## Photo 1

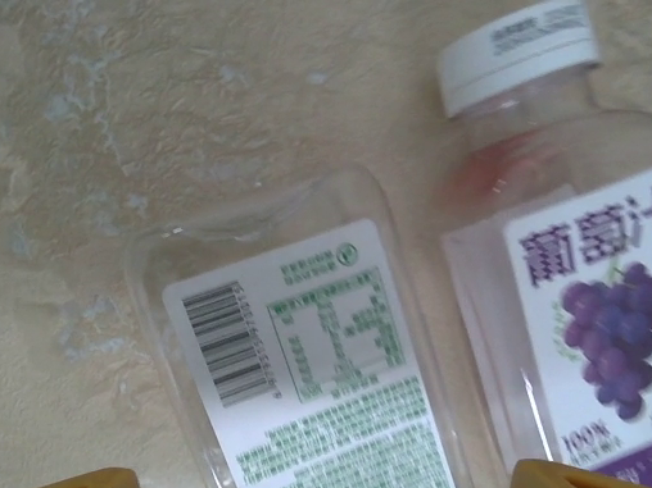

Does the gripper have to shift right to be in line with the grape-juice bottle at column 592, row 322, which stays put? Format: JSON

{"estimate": true}

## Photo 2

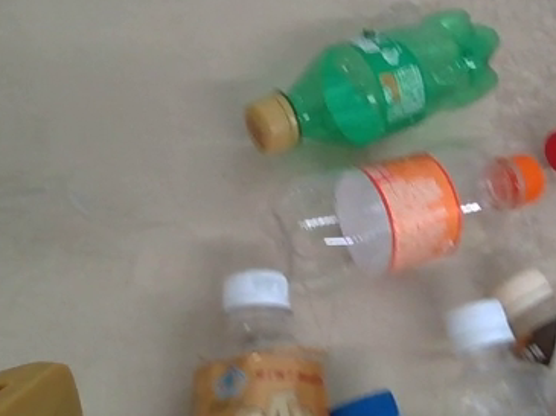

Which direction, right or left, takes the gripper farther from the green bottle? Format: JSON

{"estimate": "left"}

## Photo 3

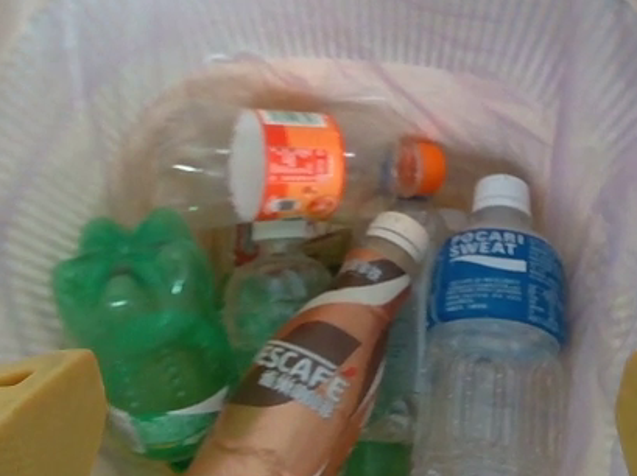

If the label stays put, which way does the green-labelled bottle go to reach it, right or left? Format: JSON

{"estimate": "right"}

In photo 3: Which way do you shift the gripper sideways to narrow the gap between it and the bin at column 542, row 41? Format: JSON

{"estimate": "right"}

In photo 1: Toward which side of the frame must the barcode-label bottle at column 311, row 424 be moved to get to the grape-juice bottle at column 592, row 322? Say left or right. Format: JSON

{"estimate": "right"}

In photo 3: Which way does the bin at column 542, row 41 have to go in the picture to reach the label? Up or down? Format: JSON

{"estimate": "down"}

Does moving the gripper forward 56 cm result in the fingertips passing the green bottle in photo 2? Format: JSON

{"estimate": true}

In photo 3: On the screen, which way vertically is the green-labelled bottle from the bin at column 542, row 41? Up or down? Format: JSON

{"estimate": "down"}

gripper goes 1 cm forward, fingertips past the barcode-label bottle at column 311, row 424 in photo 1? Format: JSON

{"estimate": false}

